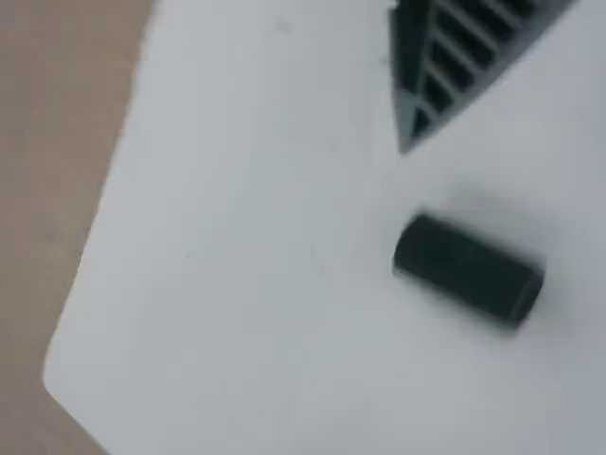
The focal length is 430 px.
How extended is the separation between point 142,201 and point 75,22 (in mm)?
97

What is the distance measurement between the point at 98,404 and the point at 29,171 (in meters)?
0.112

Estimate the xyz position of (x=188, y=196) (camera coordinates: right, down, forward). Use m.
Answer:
(-0.056, -0.012, 0.220)

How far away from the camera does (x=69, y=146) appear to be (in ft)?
0.687

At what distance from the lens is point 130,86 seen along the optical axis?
224mm

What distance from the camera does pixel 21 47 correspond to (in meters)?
0.207

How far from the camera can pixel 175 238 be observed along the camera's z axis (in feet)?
0.709

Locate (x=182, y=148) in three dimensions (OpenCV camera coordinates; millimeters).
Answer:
(-59, -37, 222)

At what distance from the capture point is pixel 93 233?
0.676 ft

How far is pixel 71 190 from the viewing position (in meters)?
0.207

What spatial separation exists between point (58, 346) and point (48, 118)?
0.107 m

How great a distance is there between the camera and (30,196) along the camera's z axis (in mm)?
200

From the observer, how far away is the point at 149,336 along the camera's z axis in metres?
0.208

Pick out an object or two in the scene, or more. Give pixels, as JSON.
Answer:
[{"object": "loose sleeve", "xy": [466, 270]}]

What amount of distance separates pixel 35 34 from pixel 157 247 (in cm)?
12.0
